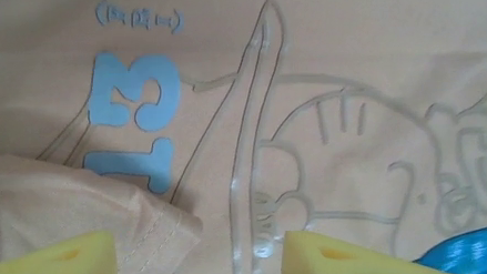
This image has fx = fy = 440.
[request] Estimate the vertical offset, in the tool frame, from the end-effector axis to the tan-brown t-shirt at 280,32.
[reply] Up: 26 millimetres
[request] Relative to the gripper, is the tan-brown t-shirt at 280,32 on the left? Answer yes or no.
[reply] No
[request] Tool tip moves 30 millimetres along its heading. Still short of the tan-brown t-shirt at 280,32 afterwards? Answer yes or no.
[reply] Yes
